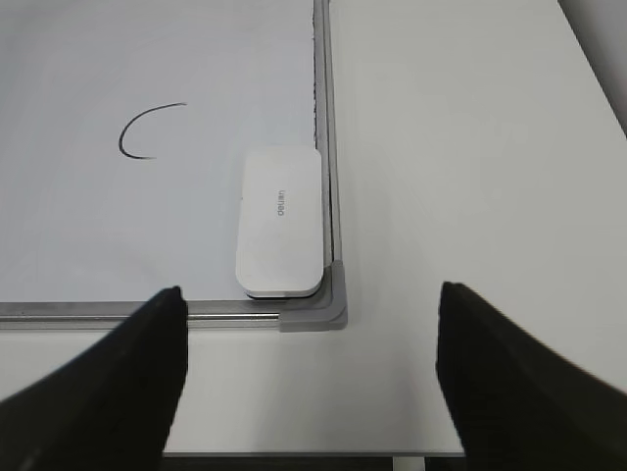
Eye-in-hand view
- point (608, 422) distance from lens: 6.6 cm
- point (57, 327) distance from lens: 32.8 cm
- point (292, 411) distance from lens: 29.9 cm
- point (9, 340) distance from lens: 32.7 cm
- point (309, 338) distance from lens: 32.5 cm
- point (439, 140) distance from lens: 42.5 cm
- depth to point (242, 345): 32.2 cm
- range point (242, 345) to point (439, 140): 24.3 cm
